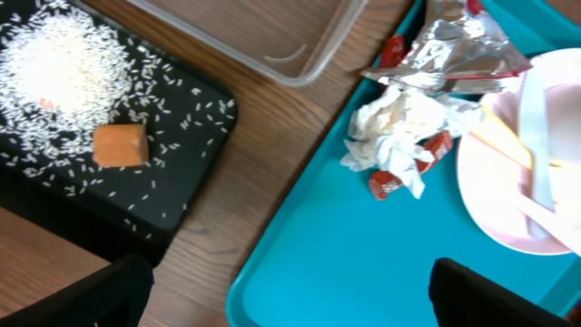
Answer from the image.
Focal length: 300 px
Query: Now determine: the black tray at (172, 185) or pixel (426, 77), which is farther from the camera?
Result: The black tray at (172, 185).
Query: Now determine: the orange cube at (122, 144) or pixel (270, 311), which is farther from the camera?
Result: Pixel (270, 311).
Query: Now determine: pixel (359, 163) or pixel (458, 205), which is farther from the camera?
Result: Pixel (458, 205).
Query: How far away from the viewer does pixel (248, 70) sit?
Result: 271 mm.
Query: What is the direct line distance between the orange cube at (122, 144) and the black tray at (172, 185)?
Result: 58 mm.
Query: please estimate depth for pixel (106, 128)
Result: 256 mm.
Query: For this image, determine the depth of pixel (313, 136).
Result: 281 mm.
